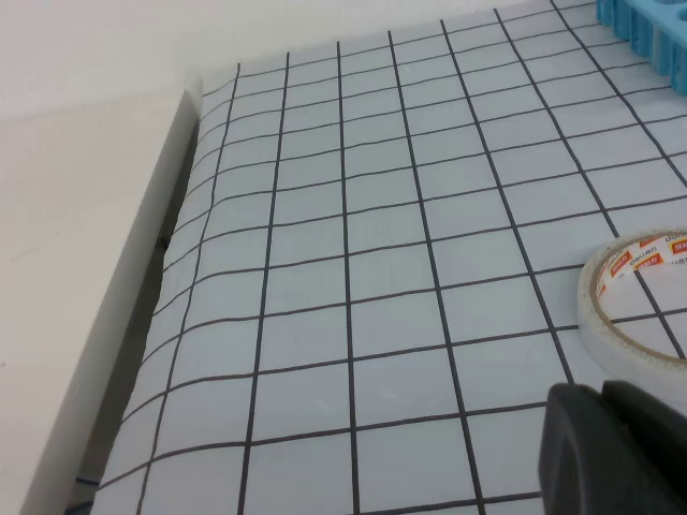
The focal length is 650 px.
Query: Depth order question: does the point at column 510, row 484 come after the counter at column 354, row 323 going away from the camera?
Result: No
